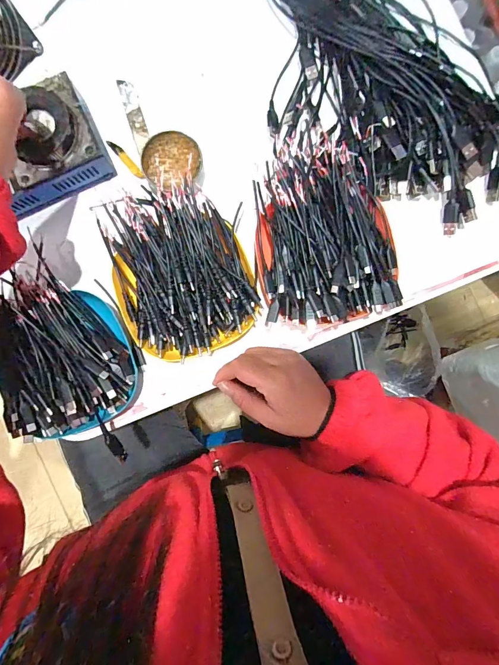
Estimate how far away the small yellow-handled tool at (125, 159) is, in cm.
38.9
